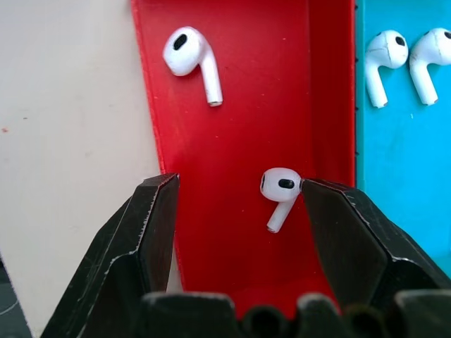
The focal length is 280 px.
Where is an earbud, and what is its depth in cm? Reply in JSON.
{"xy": [187, 49], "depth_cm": 10.3}
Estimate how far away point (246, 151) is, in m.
0.126
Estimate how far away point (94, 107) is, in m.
0.118
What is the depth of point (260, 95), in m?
0.123
